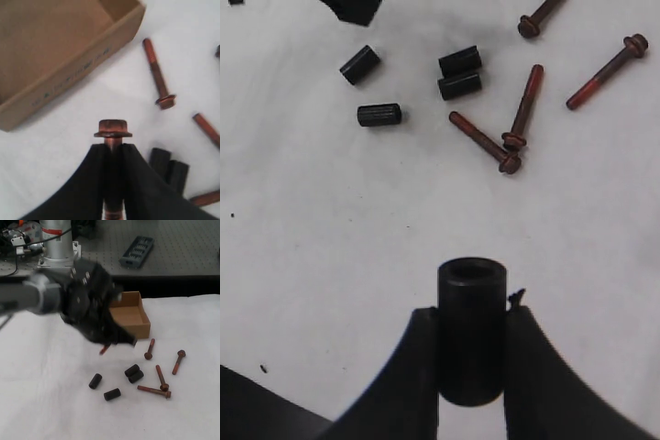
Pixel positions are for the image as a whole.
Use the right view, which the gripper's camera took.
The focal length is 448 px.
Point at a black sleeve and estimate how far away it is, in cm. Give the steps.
Pixel: (472, 348)
Opposite edges: (471, 257), (471, 406)
Size in the image = 406 − 257 = 149 px
True size ≈ 3.5 cm
Distance = focal length × true size ÷ size in the image = 448 × 3.5 ÷ 149 = 10.5 cm
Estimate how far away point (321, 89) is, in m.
0.416
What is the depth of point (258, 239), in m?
0.398
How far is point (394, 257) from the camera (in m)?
0.371
